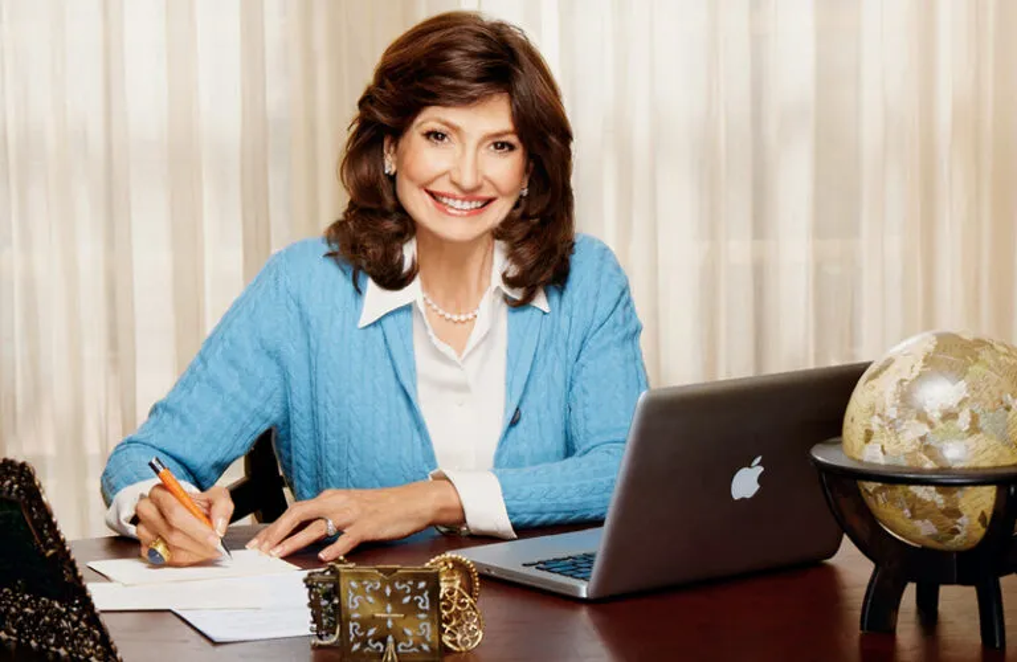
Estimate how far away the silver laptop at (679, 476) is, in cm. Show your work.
Edge pixels: (461, 553), (864, 363)
Actual span ≈ 40.7 cm
Span in pixels = √((864 − 461)² + (553 − 363)²) = 446 px
Focal length ≈ 2970 px
Distance = focal length × actual span ÷ span in pixels = 2970 × 40.7 ÷ 446 = 271.0 cm
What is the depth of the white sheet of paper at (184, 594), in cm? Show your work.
Edge pixels: (92, 599), (305, 588)
Actual span ≈ 19.8 cm
Span in pixels = √((305 − 92)² + (599 − 588)²) = 213 px
Distance = focal length × actual span ÷ span in pixels = 2970 × 19.8 ÷ 213 = 276.1 cm
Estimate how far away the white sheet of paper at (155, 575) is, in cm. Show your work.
Edge pixels: (100, 574), (283, 560)
Actual span ≈ 17.8 cm
Span in pixels = √((283 − 100)² + (574 − 560)²) = 184 px
Distance = focal length × actual span ÷ span in pixels = 2970 × 17.8 ÷ 184 = 287.3 cm
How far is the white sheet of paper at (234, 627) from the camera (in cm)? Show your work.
Edge pixels: (177, 616), (310, 612)
Actual span ≈ 11.8 cm
Span in pixels = √((310 − 177)² + (616 − 612)²) = 133 px
Distance = focal length × actual span ÷ span in pixels = 2970 × 11.8 ÷ 133 = 263.5 cm
